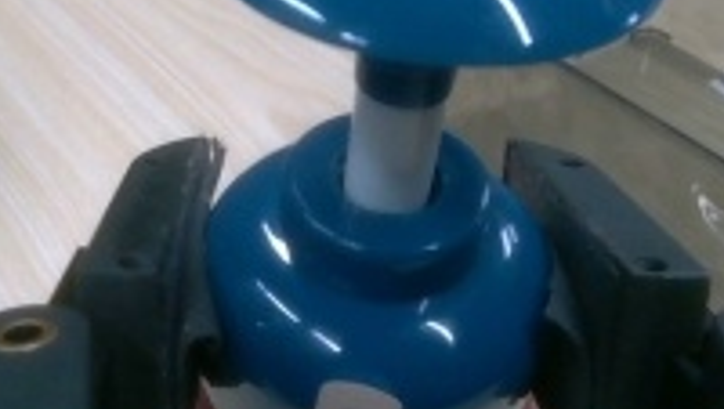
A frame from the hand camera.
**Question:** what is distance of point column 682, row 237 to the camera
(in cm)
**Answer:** 20.8 cm

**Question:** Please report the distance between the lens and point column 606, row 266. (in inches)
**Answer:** 3.0 in

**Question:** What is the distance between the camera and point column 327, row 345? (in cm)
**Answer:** 6.7 cm

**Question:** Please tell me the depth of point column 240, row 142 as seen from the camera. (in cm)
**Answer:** 29.7 cm

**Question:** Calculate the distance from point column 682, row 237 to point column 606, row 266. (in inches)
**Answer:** 5.7 in

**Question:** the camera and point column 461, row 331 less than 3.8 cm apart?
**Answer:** No

